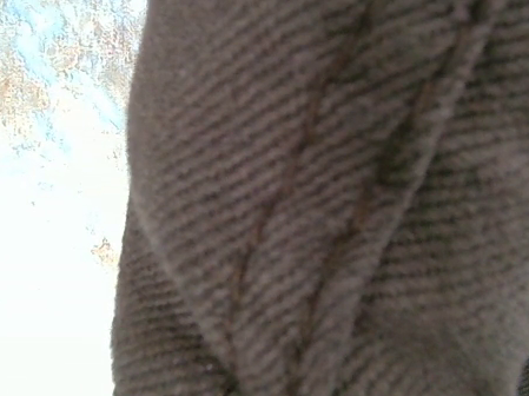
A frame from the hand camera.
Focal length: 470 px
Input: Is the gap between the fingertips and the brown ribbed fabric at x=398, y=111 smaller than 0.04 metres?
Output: no
